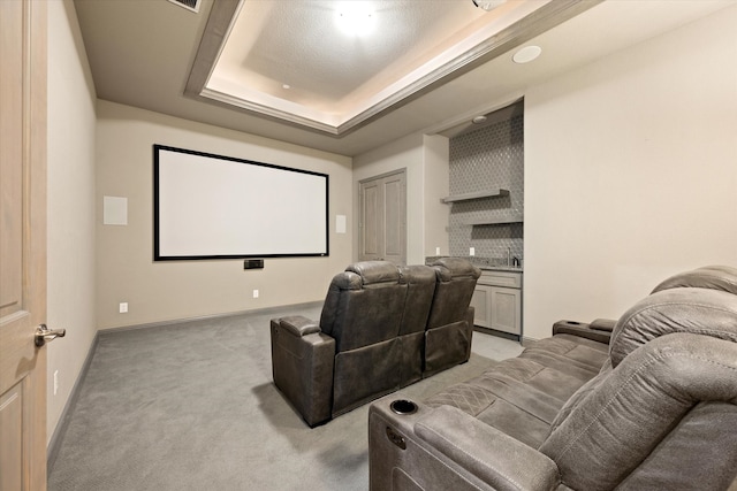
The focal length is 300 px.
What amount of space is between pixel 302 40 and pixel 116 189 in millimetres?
2949

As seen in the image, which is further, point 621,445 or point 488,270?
point 488,270

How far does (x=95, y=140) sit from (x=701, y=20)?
6.03 m

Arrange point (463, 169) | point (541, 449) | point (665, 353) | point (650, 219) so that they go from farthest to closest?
1. point (463, 169)
2. point (650, 219)
3. point (541, 449)
4. point (665, 353)

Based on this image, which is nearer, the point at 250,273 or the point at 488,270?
the point at 488,270

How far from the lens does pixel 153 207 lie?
13.2ft

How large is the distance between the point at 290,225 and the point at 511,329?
150 inches

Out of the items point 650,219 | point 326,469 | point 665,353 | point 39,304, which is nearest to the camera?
point 665,353

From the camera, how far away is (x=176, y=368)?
276cm

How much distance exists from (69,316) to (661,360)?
3.15 m

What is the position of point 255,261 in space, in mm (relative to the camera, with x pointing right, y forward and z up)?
(-1860, 4887, -264)

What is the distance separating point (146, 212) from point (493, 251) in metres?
4.82

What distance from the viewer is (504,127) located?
167 inches

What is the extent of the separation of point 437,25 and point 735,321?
3.24 m

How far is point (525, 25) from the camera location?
2.49 m

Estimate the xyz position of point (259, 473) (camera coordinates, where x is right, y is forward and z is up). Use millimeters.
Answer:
(-554, 1517, -1161)

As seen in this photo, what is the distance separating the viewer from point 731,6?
7.39 ft

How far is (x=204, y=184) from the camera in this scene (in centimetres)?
441

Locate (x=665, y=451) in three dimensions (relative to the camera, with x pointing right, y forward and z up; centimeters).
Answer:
(62, 62, -43)

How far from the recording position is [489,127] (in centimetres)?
440

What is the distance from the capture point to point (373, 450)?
43.8 inches

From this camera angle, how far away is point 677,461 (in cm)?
61

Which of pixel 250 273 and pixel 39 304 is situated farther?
pixel 250 273
